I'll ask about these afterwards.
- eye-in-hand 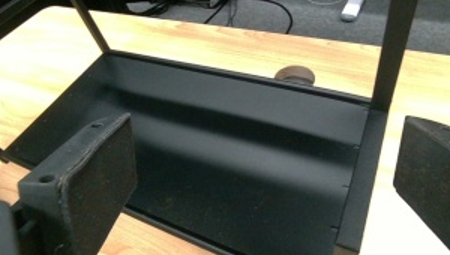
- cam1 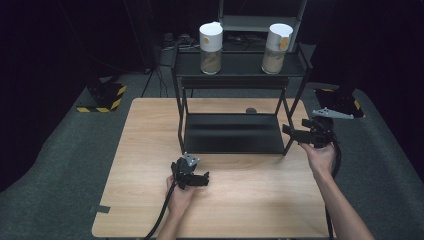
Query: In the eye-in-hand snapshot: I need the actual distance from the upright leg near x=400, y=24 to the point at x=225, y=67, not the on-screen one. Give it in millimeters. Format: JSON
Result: {"estimate_mm": 294}
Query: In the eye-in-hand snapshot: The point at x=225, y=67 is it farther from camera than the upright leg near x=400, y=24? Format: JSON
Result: {"estimate": true}
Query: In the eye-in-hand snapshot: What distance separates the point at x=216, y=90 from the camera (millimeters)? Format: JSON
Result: {"estimate_mm": 366}
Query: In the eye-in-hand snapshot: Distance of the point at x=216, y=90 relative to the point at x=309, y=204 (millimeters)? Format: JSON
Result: {"estimate_mm": 166}
